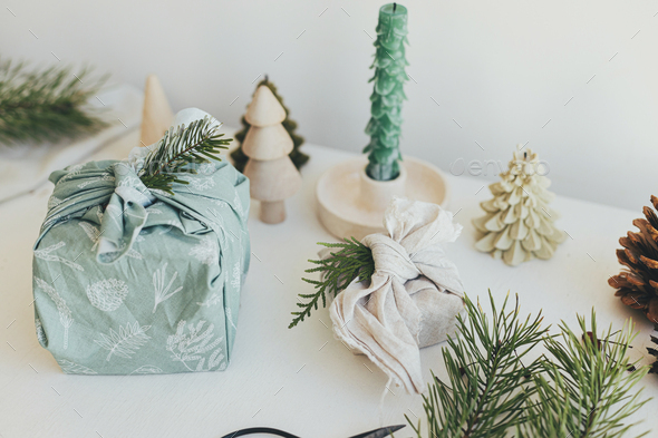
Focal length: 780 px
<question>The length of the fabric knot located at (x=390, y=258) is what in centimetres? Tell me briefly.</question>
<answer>Roughly 4.4 cm.</answer>
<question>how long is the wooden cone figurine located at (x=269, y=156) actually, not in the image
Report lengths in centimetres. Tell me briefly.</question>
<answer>Looks like 11.2 cm.</answer>
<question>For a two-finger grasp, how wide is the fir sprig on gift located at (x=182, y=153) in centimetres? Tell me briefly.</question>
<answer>About 3.4 cm.</answer>
